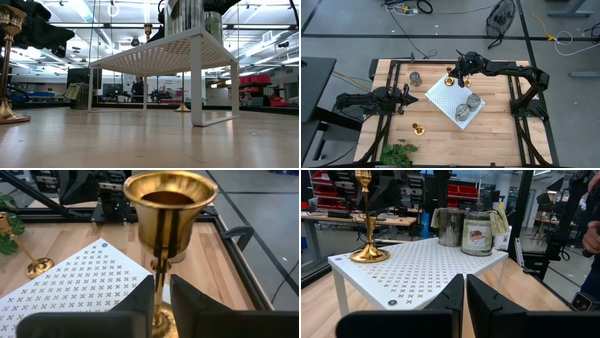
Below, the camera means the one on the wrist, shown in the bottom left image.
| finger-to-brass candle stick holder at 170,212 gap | 6.1 centimetres |
